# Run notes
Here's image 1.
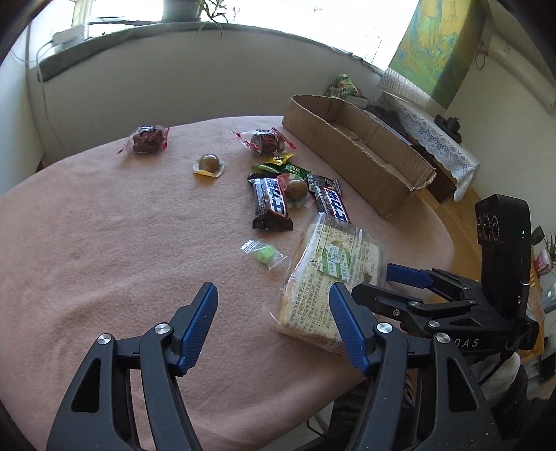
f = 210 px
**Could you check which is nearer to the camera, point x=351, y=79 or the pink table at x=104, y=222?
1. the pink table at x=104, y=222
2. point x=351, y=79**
1

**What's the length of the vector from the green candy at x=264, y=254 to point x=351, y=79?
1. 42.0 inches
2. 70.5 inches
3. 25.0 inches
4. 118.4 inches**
1

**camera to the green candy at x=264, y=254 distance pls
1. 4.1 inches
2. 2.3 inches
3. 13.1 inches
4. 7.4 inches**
4

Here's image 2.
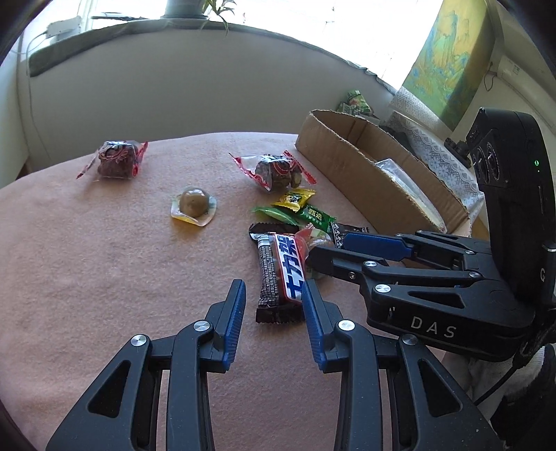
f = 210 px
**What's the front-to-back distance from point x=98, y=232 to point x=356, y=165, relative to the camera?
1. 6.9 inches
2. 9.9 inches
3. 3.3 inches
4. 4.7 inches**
3

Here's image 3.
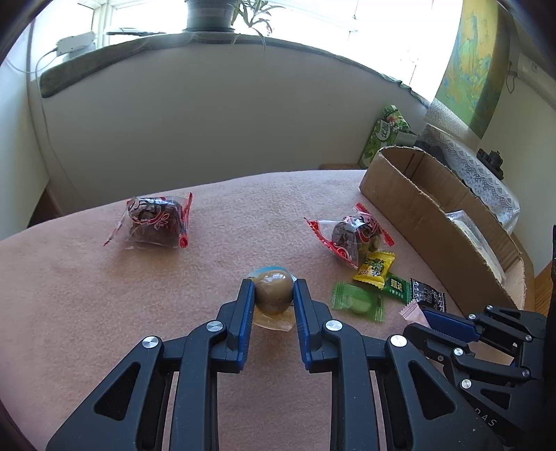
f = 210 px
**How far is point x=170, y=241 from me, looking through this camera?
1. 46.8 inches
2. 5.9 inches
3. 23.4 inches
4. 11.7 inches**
2

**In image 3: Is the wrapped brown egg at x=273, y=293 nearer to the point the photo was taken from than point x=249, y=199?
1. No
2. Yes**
2

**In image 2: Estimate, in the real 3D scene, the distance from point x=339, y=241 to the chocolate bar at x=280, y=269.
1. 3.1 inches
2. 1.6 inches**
1

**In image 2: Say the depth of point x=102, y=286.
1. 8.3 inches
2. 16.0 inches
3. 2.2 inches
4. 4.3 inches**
4

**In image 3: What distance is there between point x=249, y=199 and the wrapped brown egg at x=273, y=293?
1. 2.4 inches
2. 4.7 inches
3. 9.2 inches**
2

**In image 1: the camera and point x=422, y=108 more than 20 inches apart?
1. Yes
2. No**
1

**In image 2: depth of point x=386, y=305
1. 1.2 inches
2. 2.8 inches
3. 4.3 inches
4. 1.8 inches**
2

